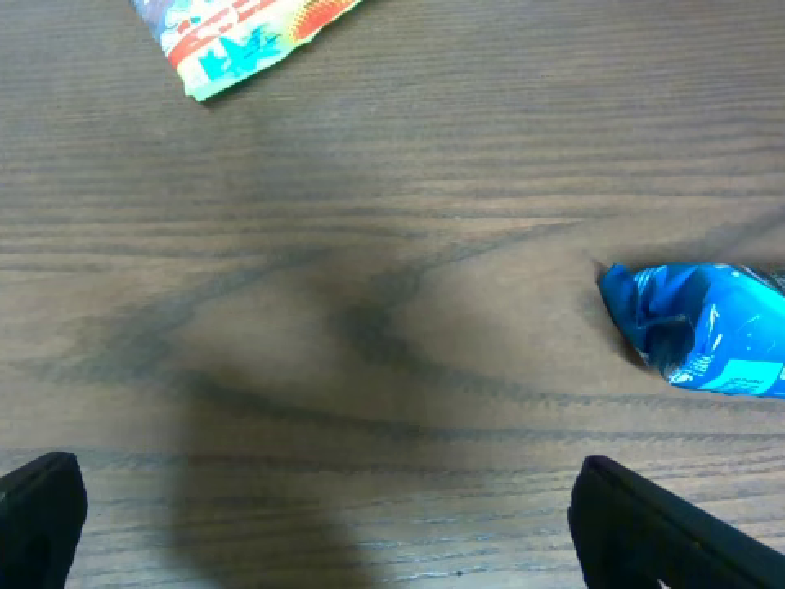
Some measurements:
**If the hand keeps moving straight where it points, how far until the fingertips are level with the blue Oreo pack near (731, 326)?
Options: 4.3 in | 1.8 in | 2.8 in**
2.8 in

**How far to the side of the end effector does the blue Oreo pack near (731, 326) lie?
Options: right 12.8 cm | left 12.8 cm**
right 12.8 cm

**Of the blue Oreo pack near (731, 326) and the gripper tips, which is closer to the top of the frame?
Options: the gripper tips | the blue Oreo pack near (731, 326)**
the blue Oreo pack near (731, 326)

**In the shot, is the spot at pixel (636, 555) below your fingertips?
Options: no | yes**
yes

